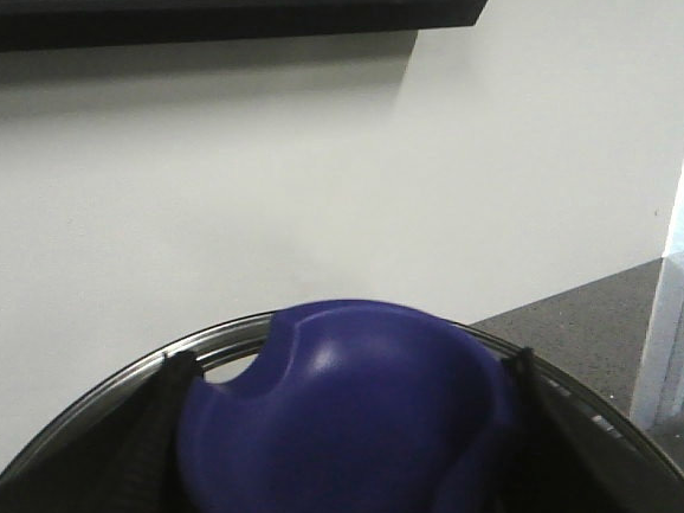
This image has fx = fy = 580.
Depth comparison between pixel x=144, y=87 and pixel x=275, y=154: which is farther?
pixel x=275, y=154

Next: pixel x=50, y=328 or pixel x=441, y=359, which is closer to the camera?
pixel x=441, y=359

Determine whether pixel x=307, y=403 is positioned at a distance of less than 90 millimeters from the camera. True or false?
False.

